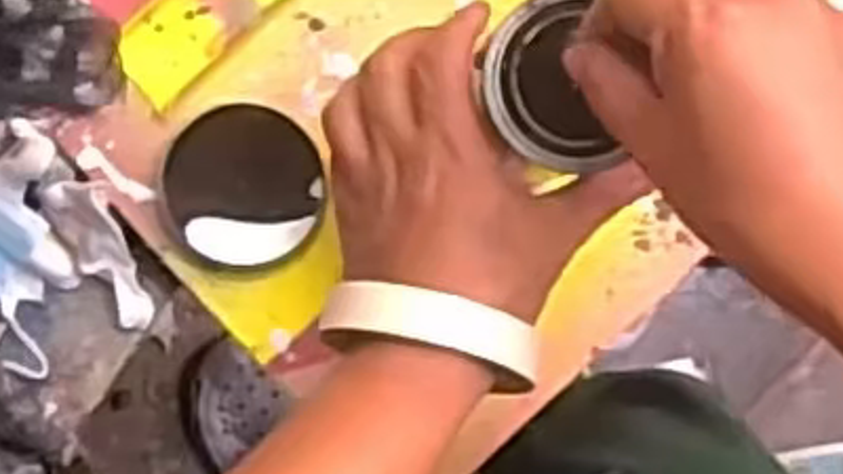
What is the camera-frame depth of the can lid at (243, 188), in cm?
62.5
